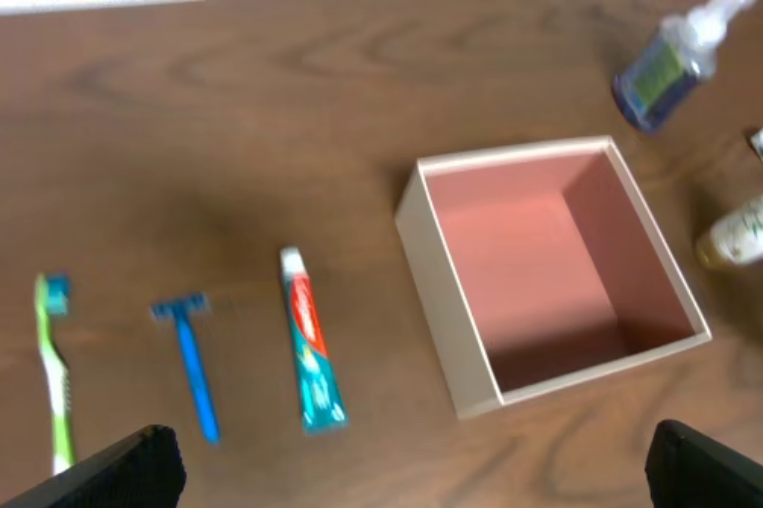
The distance from the camera to the toothbrush located at column 55, row 372 comes out to 0.359 m.
Measured left/right from the fingertips, the toothbrush located at column 55, row 372 sits 0.255 m to the left.
